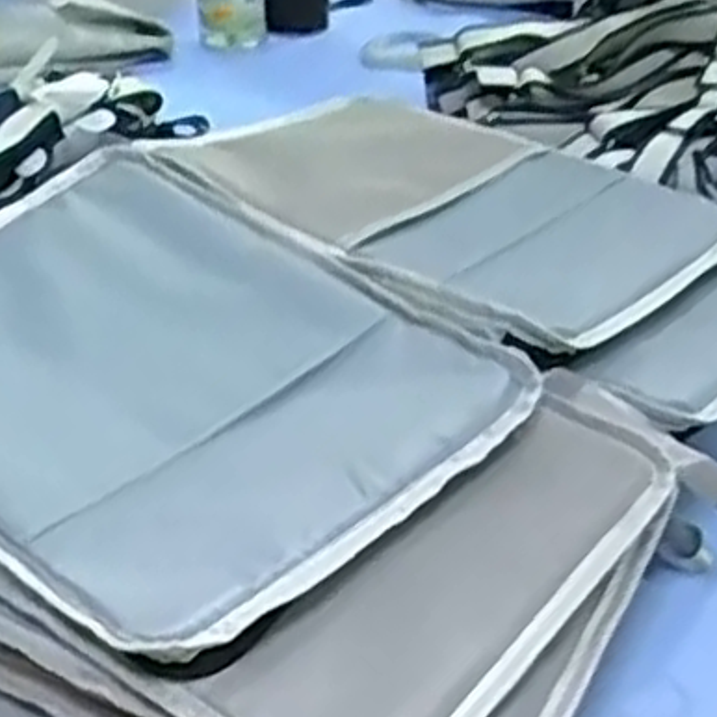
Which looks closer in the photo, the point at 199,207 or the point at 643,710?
the point at 643,710

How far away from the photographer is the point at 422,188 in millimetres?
732

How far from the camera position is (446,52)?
1.078 m

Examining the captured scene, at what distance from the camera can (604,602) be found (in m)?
0.491

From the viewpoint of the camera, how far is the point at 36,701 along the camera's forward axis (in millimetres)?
498

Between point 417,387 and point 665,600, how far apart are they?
0.159 meters

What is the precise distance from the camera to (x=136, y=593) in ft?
1.430

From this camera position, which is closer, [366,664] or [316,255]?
[366,664]

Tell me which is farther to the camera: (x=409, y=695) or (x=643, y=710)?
(x=643, y=710)

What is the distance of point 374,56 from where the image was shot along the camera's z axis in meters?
1.248

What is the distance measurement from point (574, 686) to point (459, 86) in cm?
69.3

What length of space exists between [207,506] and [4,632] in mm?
89

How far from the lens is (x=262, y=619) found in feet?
1.418

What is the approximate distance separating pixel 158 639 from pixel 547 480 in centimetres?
18.1

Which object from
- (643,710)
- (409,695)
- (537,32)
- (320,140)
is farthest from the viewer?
(537,32)

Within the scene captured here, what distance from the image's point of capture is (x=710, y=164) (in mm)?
928

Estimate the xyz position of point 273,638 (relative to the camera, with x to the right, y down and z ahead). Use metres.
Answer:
(-0.029, 0.097, 0.433)

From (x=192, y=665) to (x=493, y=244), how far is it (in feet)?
1.279

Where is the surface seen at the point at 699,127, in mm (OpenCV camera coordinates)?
(268, -182, 972)

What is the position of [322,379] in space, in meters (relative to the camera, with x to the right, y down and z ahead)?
(-0.015, 0.009, 0.534)

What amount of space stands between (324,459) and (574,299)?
0.312 meters

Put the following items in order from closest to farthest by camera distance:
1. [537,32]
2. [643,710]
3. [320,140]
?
1. [643,710]
2. [320,140]
3. [537,32]

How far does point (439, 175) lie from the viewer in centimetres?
74.3
